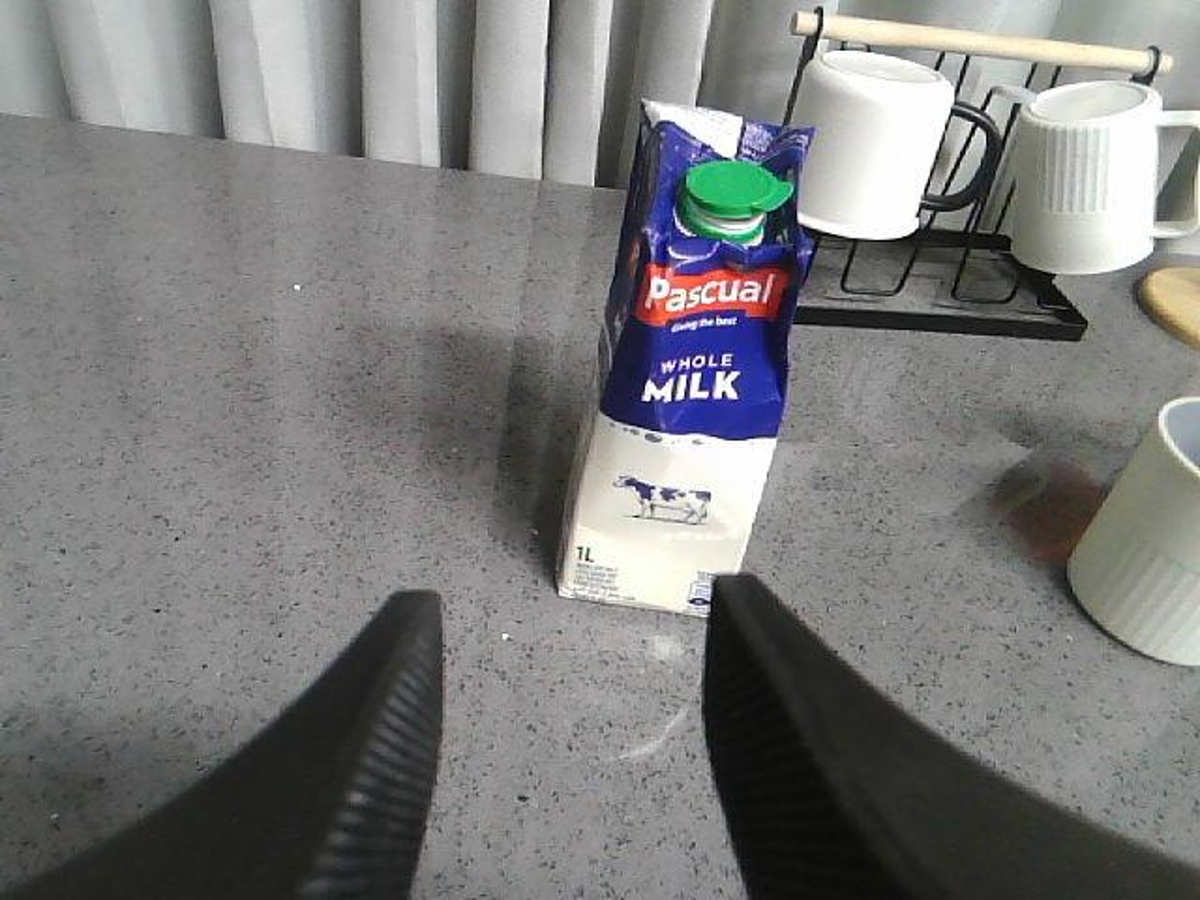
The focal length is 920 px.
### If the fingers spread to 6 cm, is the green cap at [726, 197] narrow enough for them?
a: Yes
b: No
a

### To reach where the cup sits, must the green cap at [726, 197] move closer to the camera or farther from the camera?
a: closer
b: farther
b

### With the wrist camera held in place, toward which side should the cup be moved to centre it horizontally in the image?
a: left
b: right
a

